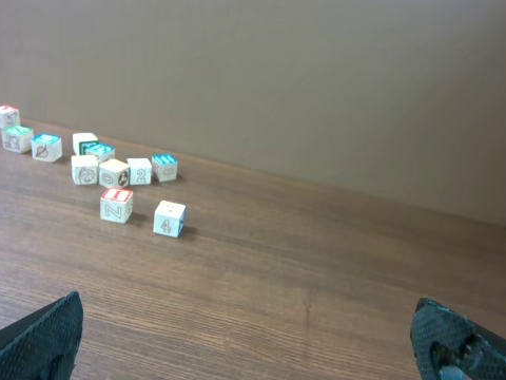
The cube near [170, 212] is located twelve inches from the end effector's fingertips.
